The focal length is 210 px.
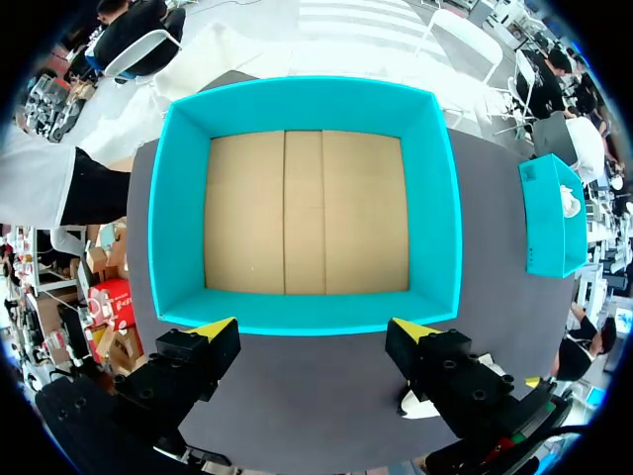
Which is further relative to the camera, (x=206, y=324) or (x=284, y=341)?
(x=284, y=341)

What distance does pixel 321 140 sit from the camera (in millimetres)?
331

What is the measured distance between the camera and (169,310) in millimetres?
215

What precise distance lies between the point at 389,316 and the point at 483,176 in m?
0.393

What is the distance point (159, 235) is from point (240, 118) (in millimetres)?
214

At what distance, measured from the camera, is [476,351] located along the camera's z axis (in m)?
0.343

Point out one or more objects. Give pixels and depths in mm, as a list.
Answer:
- empty teal shoebox (185, 223): 275 mm

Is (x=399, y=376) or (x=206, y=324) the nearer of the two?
(x=206, y=324)

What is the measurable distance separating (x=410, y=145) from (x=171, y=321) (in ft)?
1.417

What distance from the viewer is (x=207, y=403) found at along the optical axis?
13.28 inches

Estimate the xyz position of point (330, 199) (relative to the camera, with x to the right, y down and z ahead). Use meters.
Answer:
(0.026, -0.069, 0.333)

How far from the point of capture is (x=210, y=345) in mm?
72

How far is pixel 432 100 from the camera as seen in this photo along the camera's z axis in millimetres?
199

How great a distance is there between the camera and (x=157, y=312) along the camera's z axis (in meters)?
0.196

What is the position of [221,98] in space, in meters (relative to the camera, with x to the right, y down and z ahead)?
(-0.129, -0.198, 0.216)

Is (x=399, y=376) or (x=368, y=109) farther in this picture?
(x=399, y=376)

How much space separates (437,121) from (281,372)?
0.481 meters

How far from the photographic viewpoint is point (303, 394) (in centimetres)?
33.9
